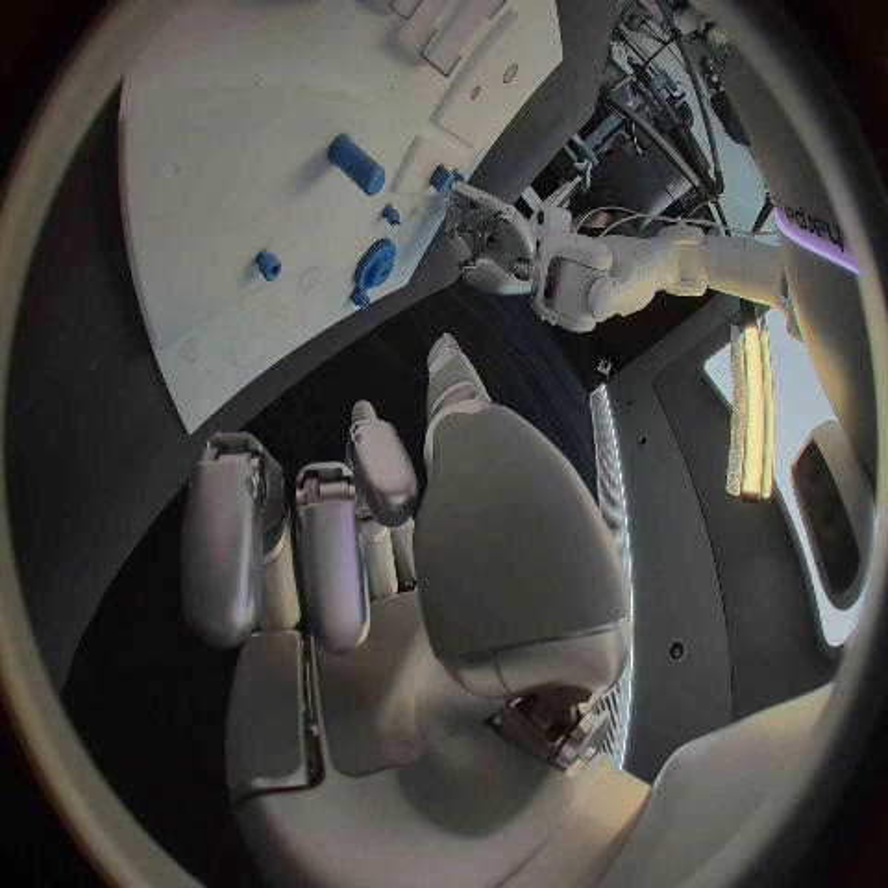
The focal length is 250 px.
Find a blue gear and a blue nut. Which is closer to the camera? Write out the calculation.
Blue gear: at (378, 263), depth ≈ 25.9 cm
Blue nut: at (269, 267), depth ≈ 11.8 cm
Compare the depths: 11.8 < 25.9
Closer to the camera: blue nut
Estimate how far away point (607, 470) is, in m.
1.685
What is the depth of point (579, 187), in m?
1.025
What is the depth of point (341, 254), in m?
0.209
